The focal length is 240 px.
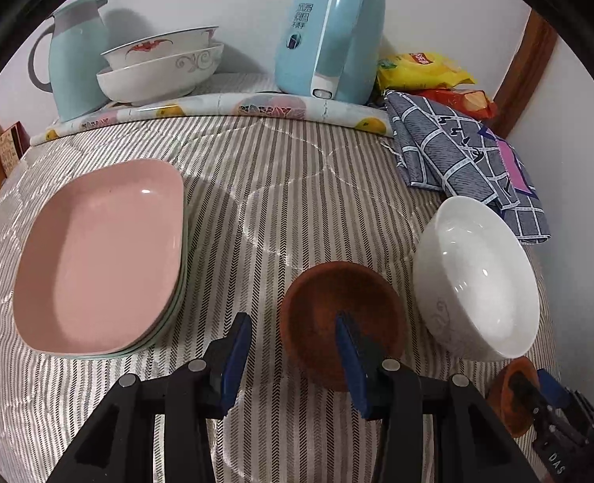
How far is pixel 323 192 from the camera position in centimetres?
20.7

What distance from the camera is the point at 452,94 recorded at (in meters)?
0.260

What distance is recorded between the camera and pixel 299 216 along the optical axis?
0.188 meters

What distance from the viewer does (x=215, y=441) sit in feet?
0.313

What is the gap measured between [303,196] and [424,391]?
168mm

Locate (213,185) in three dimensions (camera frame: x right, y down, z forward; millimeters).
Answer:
(-71, -49, 195)

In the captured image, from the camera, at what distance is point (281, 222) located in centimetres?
18.2

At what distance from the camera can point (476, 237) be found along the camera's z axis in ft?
0.529

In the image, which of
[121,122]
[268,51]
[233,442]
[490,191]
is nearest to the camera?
[233,442]

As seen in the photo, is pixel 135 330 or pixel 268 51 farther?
pixel 268 51

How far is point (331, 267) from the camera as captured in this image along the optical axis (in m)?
0.135

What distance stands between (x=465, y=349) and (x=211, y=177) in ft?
0.752

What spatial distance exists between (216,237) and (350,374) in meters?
0.129

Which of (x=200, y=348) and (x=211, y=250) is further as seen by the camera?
(x=211, y=250)

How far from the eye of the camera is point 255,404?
0.112 metres

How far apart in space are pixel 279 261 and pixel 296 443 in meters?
0.119

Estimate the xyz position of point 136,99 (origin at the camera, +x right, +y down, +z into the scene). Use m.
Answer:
(-0.203, -0.188, 0.219)

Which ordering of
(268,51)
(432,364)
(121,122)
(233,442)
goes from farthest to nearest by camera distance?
(268,51) → (121,122) → (432,364) → (233,442)

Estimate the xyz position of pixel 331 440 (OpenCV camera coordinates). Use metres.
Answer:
(0.021, 0.115, 0.104)

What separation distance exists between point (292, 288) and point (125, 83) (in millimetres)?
308

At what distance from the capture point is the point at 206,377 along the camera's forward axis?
0.066 meters

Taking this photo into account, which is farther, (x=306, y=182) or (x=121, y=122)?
(x=121, y=122)

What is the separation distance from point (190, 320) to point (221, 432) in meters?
0.071
